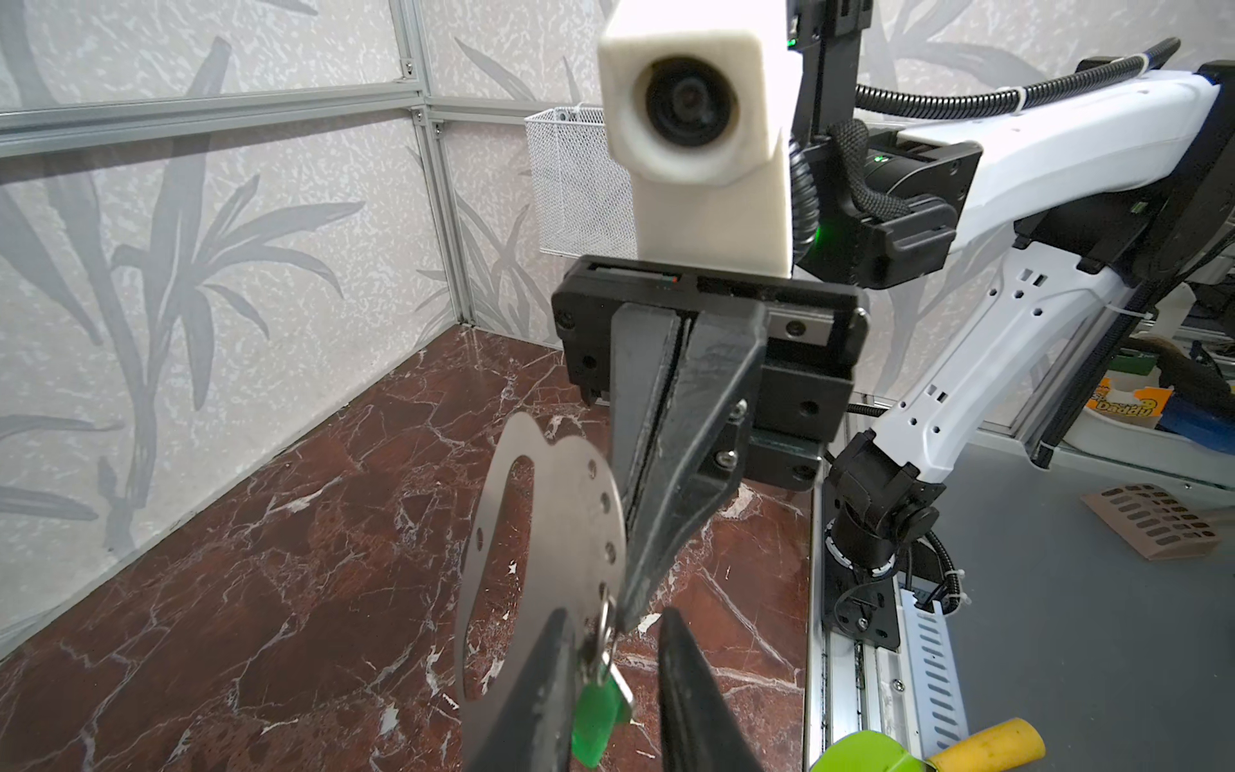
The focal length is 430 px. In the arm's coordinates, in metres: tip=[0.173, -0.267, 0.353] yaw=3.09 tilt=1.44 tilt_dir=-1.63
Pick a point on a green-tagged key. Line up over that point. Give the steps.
Green-tagged key: pixel (611, 706)
Spot straight below the gripper: (611, 640)
Error right in the picture ≈ -0.001 m
Error up in the picture ≈ -0.005 m
Picture right, in the arm's axes = (cos(yaw), sin(yaw)) = (cos(3.09), sin(3.09)) = (-0.999, 0.052)
Picture up, in the arm's axes = (-sin(yaw), cos(yaw)) = (-0.052, -0.999)
Move = error right × picture right + error up × picture up = -0.001 × (-0.999, 0.052) + (-0.005) × (-0.052, -0.999) = (0.001, 0.005) m
Goal = tip + move = (0.173, -0.267) + (0.001, 0.005) = (0.174, -0.262) m
Distance to move = √(0.001² + 0.005²) = 0.005 m
Lined up to begin with (within 0.02 m)? 0.005 < 0.02, so yes
